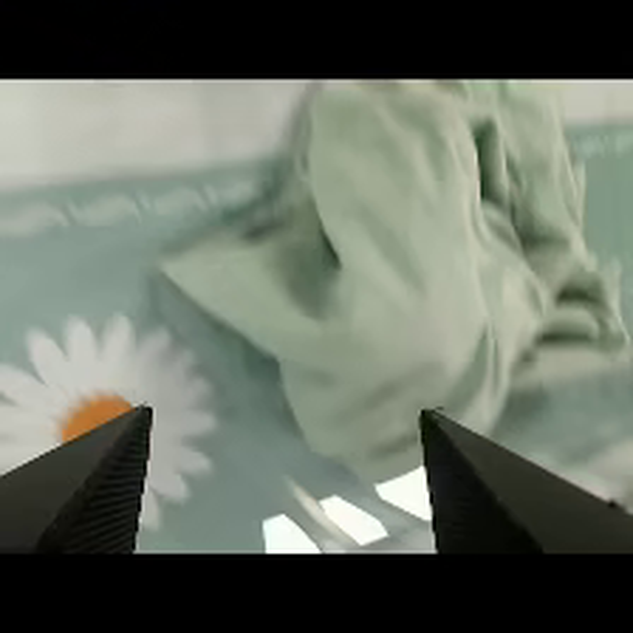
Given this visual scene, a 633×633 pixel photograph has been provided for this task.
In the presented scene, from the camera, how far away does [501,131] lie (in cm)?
44.8

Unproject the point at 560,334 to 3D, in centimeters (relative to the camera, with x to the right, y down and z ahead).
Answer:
(18.9, 0.5, 48.3)

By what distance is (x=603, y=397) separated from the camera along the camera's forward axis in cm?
50.8

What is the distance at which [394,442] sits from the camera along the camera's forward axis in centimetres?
41.4

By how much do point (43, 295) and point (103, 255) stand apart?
0.03 metres

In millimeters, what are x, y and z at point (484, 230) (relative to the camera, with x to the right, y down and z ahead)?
(124, -63, 443)

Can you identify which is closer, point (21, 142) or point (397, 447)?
point (21, 142)

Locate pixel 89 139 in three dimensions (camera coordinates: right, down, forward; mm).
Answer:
(-99, -90, 326)

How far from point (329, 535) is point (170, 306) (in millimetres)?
166

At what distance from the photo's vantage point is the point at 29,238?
313 mm

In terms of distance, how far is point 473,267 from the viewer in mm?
428

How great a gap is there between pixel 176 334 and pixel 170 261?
38 millimetres

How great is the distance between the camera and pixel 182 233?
1.140 feet

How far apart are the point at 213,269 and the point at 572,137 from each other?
28.8 cm

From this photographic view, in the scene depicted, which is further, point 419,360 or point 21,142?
point 419,360

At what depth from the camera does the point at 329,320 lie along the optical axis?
38.4 centimetres

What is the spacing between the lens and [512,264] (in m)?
0.46

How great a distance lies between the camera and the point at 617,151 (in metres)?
0.50

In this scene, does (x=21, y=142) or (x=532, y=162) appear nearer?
(x=21, y=142)

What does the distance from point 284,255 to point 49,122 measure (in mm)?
135

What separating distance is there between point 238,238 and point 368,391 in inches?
4.67
